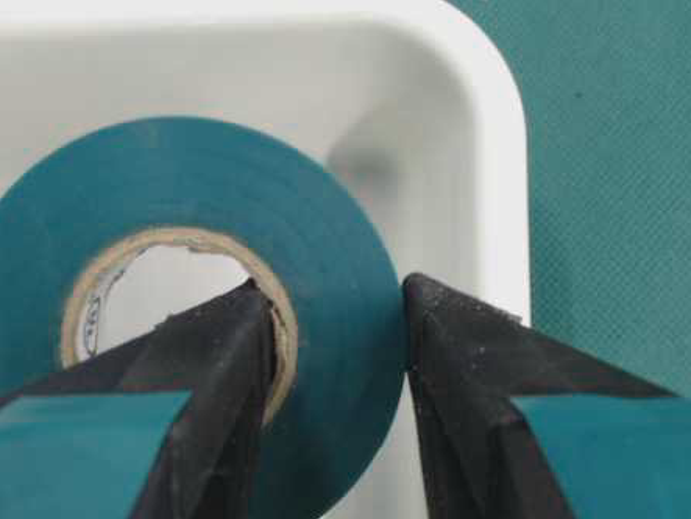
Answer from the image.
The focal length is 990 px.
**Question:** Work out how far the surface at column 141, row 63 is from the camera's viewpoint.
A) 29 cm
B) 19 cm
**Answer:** B) 19 cm

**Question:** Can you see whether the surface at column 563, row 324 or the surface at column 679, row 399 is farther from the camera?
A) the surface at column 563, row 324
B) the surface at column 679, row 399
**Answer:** A) the surface at column 563, row 324

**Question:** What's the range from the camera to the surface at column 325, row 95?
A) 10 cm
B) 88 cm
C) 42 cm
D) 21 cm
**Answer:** D) 21 cm

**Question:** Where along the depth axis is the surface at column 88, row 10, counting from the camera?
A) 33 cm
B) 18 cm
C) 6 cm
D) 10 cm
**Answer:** B) 18 cm

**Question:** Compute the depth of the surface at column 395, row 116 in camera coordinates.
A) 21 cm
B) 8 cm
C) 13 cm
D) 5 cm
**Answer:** A) 21 cm

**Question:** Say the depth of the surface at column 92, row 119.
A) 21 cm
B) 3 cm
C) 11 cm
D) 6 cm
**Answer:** A) 21 cm

